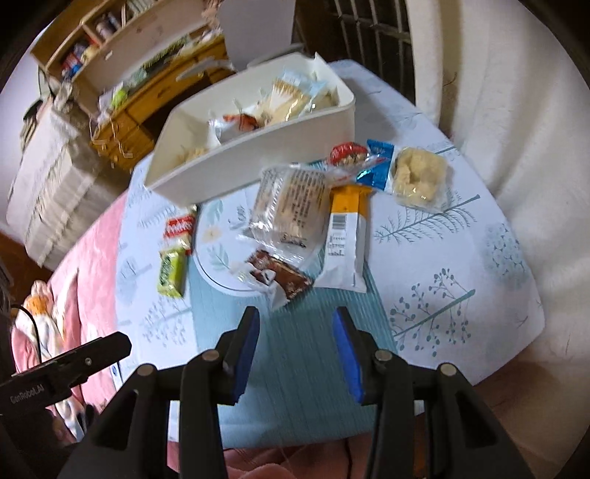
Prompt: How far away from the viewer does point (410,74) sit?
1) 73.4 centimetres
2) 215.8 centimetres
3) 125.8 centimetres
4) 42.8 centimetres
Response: 4

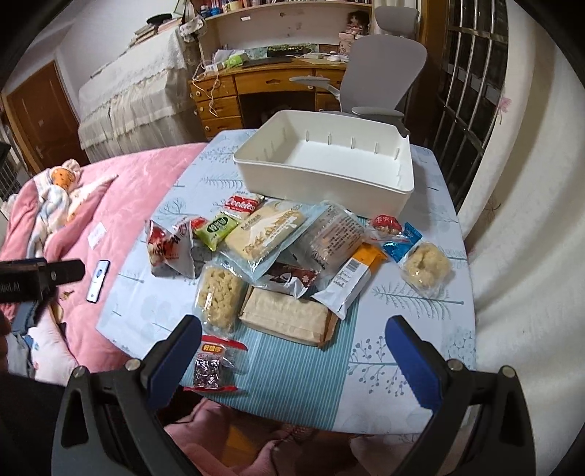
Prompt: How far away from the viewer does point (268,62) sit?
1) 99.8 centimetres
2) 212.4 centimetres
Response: 1

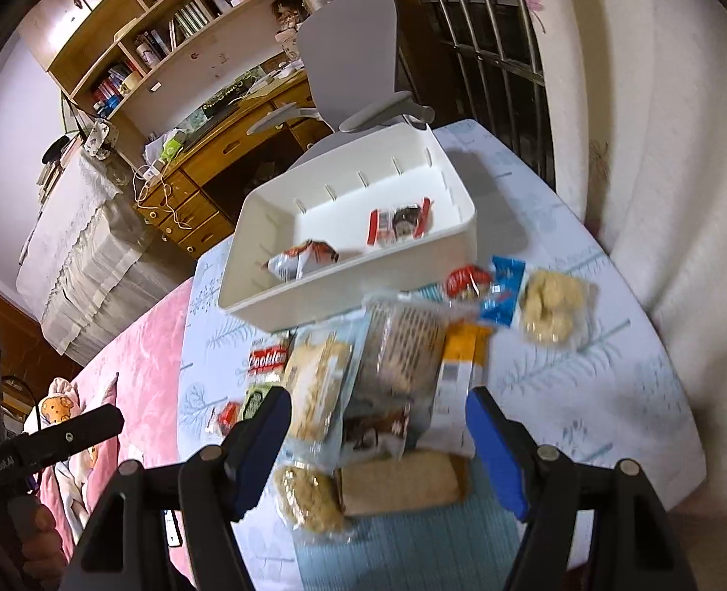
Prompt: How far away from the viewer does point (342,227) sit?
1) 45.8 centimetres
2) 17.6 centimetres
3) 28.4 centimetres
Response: 1

